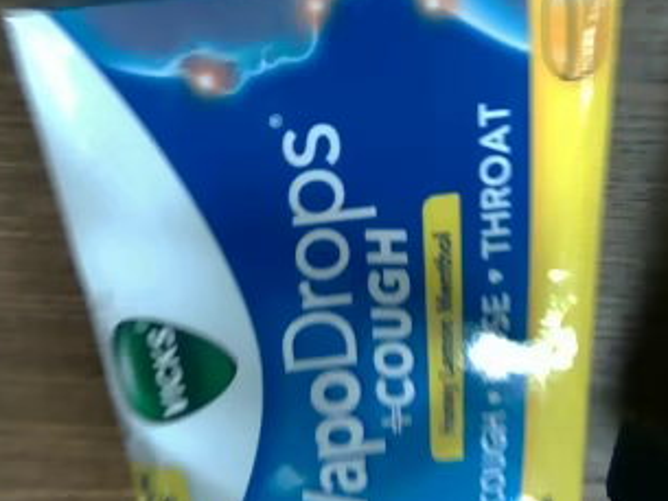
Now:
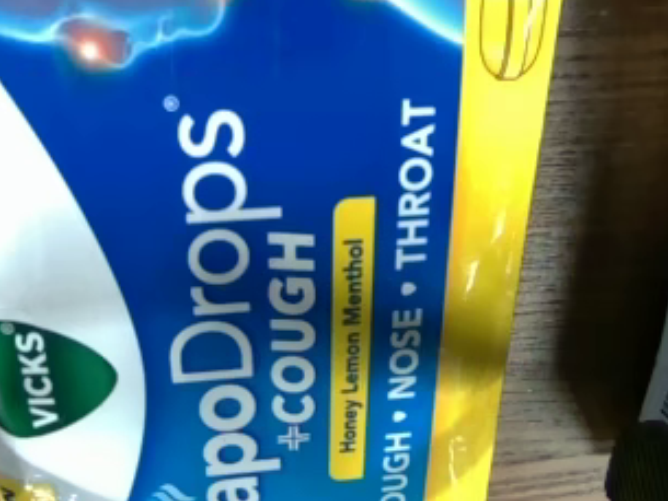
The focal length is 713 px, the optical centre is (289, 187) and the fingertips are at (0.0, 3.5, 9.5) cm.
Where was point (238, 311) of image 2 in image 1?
[342, 302]
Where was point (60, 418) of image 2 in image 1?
[187, 407]
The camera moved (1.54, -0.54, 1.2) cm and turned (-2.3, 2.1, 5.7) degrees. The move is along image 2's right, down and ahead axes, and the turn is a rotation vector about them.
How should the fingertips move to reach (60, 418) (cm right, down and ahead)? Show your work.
Match in image 1: (187, 407)
Lens distortion: small
Without the rotation = (187, 407) rotated by (2.3, -2.1, -5.7) degrees = (182, 387)
Shift in x = 182 − 60 = 122 px
Pixels from centre = 182 − 289 = -107 px
Depth = (focal length × move right − pixels from centre × move ahead) ÷ shift = (713 × 1.54 − (-107) × 1.2) ÷ 122 = (1098.02 − (-128.4)) ÷ 122 = 1226.42 ÷ 122 = 10.1 cm
Right of the camera = (x − centre x) × depth ÷ focal length = (60 − 289) × 10.1 ÷ 713 = -3.2 cm
Down from the camera = (y − centre y) × depth ÷ focal length = (418 − 187) × 10.1 ÷ 713 = 3.3 cm
From the fingertips = (right, down, depth) − fingertips = (-3.2, 3.3, 10.1) − (0.0, 3.5, 9.5) = (-3.2, -0.2, 0.6) cm
If I closed now, would that point be between the fingertips? maybe
